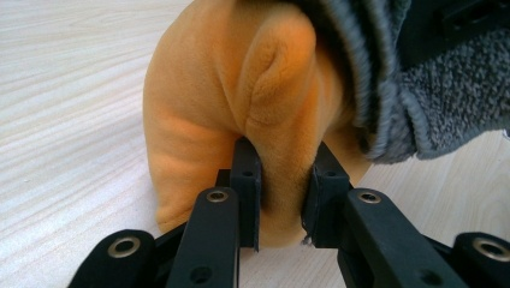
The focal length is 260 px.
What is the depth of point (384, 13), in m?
0.074
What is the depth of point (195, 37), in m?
0.094
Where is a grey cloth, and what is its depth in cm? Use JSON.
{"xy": [430, 106], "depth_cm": 9.3}
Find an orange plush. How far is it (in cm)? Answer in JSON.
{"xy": [247, 79], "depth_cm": 7.3}
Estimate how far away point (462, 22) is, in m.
0.072
